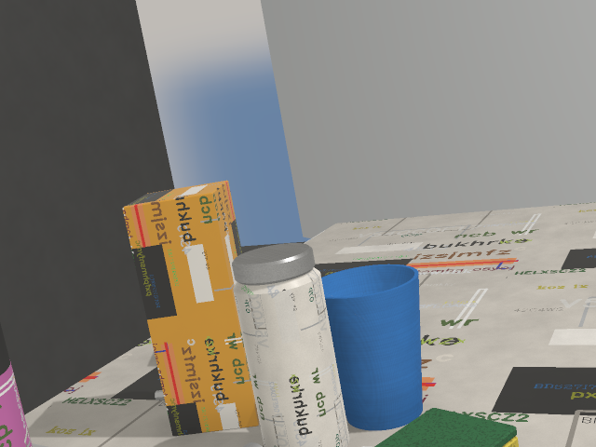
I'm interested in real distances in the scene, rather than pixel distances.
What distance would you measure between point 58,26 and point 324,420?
1001 mm

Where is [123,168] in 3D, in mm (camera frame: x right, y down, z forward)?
(-321, -102, 1450)

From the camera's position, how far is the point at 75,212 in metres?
1.332

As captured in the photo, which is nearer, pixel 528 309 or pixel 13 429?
pixel 13 429

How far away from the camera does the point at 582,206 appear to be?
3.993ft

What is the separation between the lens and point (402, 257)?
1102 mm

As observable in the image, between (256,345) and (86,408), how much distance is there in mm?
286

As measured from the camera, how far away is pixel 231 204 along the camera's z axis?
0.671 m

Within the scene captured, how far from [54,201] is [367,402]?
2.781 ft

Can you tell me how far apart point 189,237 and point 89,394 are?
0.862ft

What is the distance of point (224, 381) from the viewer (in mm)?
638

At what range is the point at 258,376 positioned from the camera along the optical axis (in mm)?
550

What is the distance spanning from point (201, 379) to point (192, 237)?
11.8 centimetres

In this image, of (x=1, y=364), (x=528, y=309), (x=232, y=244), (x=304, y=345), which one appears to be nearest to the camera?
(x=1, y=364)

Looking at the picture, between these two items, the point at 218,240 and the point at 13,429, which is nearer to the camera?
the point at 13,429

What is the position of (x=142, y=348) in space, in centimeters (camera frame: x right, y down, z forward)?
(-17.8, 14.3, 90.3)

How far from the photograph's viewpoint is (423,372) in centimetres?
69.1

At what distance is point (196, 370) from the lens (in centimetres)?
63.8

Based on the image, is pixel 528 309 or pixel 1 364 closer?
pixel 1 364

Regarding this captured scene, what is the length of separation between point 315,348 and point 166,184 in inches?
42.01

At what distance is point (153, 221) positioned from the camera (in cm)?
61.7

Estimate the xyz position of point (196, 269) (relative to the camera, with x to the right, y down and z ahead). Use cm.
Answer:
(-8.0, 3.6, 62.1)

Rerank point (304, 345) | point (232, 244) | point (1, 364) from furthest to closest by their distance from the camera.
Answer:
point (232, 244), point (304, 345), point (1, 364)
